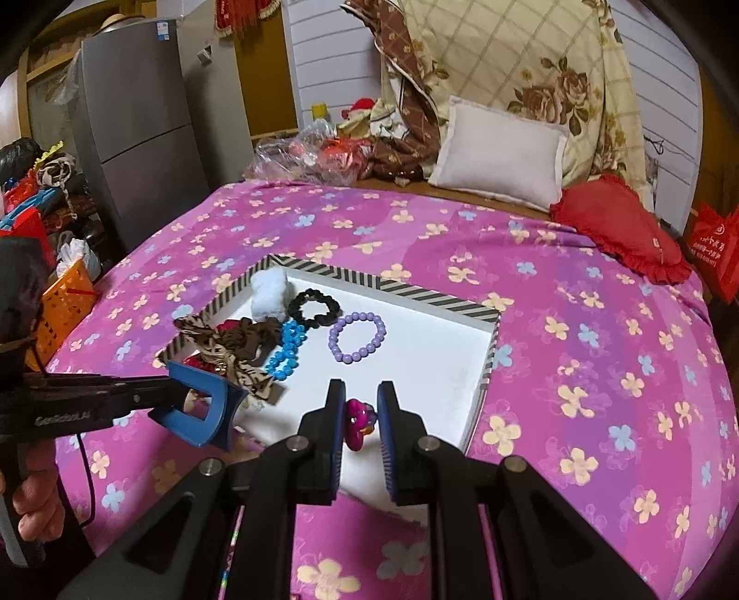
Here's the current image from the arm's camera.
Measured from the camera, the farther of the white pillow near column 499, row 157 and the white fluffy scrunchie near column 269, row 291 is the white pillow.
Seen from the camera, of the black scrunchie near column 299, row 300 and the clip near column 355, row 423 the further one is the black scrunchie.
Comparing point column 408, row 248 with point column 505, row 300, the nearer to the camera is point column 505, row 300.
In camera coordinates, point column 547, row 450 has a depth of 19.3cm.
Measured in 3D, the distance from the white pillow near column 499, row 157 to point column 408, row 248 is 53.9cm.
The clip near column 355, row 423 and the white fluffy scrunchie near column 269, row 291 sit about 25.0cm from each other.
